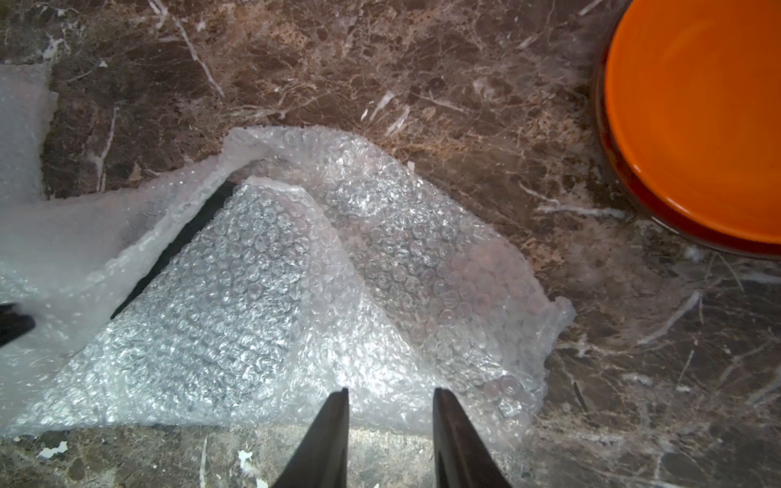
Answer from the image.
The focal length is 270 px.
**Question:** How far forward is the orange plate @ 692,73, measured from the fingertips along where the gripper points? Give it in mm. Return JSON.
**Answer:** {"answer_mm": 113}

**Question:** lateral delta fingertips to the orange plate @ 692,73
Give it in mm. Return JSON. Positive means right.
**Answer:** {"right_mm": 166}

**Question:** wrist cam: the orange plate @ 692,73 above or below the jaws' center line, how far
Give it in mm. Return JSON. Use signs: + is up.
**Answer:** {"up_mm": 102}

